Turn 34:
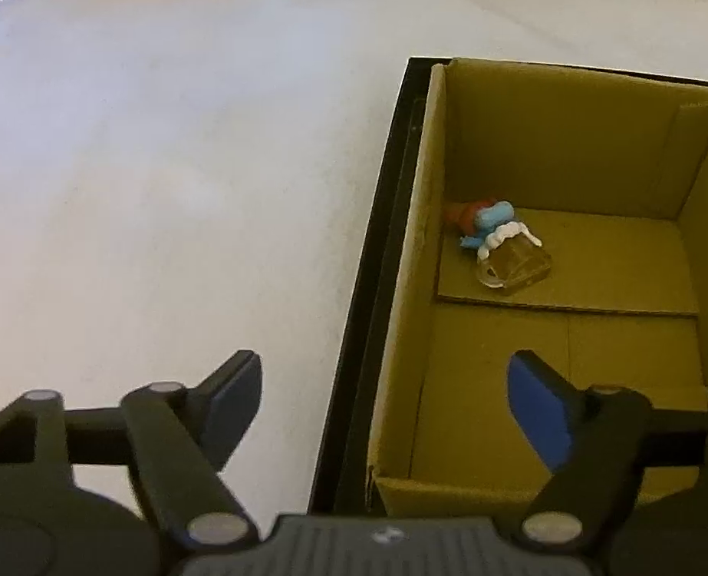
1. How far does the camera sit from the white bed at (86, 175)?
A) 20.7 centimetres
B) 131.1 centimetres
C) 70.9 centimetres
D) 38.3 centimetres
D) 38.3 centimetres
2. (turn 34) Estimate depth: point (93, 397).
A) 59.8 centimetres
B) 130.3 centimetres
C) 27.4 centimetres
C) 27.4 centimetres
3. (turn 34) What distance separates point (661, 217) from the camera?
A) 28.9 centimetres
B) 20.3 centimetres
A) 28.9 centimetres
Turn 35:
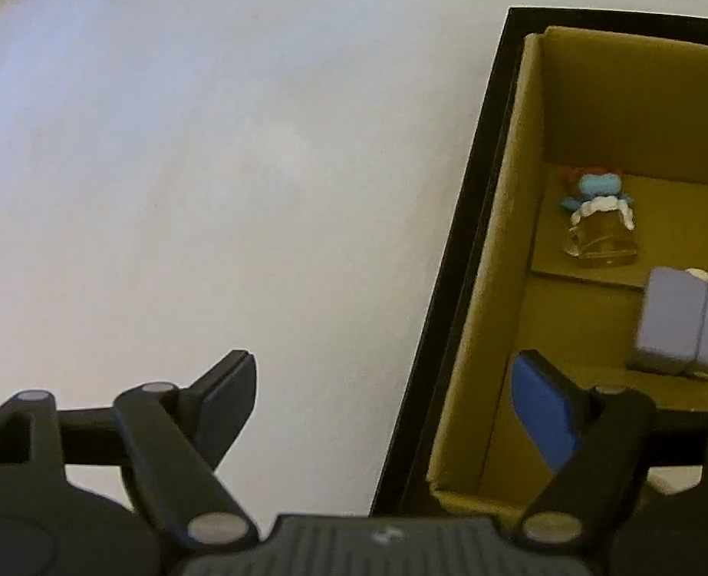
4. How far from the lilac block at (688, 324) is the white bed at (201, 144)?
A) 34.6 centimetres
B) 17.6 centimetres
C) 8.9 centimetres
A) 34.6 centimetres
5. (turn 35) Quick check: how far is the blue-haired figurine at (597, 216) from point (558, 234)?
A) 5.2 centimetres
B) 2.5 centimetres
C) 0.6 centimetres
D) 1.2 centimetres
B) 2.5 centimetres
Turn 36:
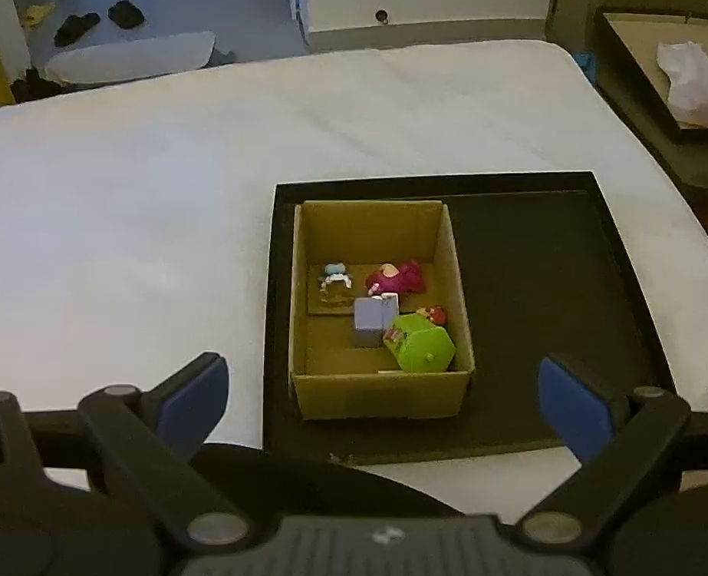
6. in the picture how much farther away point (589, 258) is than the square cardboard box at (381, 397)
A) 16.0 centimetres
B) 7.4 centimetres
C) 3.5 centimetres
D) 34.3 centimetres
A) 16.0 centimetres
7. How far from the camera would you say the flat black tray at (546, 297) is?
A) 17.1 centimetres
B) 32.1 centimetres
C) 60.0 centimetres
C) 60.0 centimetres
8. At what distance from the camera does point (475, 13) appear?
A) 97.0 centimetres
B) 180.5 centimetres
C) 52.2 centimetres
B) 180.5 centimetres
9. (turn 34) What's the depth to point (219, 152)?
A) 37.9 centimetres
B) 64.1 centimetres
A) 37.9 centimetres
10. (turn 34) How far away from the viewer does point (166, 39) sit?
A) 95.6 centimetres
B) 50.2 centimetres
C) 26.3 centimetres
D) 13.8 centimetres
B) 50.2 centimetres
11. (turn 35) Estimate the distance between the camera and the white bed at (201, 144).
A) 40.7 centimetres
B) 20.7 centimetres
A) 40.7 centimetres
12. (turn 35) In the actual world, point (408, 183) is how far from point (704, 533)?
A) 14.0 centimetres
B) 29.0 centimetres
B) 29.0 centimetres
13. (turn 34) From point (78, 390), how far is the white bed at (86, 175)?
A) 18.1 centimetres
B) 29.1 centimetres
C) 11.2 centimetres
A) 18.1 centimetres
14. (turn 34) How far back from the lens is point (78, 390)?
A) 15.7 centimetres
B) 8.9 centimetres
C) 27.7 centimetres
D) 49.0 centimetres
C) 27.7 centimetres
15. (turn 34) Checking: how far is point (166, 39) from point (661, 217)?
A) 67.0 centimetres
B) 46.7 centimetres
B) 46.7 centimetres
